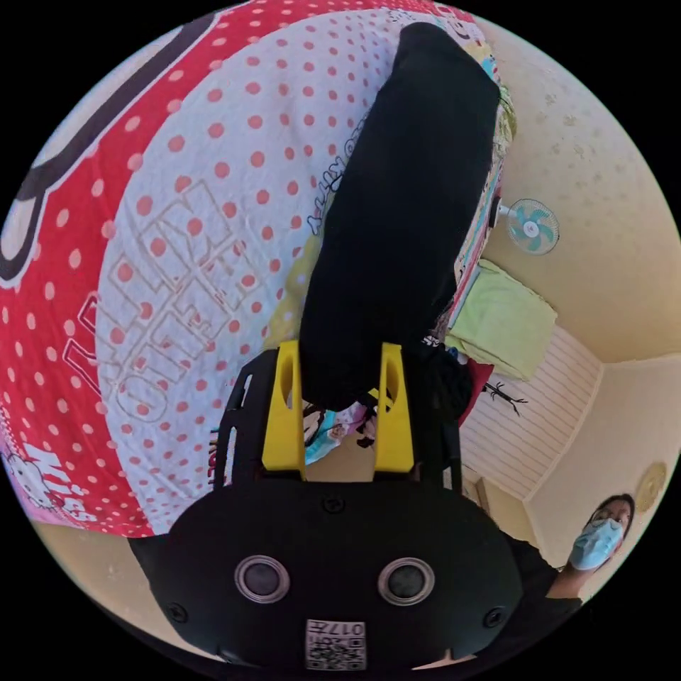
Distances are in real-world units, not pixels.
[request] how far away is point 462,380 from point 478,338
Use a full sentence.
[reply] As the crow flies, point 478,338 to point 462,380 is 74.4 inches.
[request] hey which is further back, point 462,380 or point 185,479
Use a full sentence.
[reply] Checking point 462,380 against point 185,479, the farther from the camera turns out to be point 462,380.
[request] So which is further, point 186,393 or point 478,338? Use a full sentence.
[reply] Of point 186,393 and point 478,338, the camera is farther from point 478,338.
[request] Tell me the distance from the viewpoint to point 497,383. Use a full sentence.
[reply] The picture puts point 497,383 at a depth of 83.7 inches.
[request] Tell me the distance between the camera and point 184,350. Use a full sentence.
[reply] By my estimate, point 184,350 is 4.1 inches from the camera.
